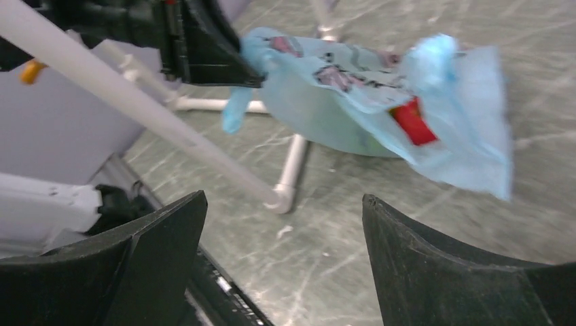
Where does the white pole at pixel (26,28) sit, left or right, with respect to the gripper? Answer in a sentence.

Compared with the jaws, the white pole at pixel (26,28) is off to the left.

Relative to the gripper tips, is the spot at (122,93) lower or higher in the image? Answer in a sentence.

The spot at (122,93) is higher in the image.

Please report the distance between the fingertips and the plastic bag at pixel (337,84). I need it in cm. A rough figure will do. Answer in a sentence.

The straight-line distance between the gripper tips and the plastic bag at pixel (337,84) is 21 centimetres.

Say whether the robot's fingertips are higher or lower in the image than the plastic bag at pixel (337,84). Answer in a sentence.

The robot's fingertips are lower in the image.

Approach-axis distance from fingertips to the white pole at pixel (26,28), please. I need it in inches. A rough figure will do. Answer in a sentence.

Along the tool axis, the white pole at pixel (26,28) sits beyond the tool tip by 4 inches.

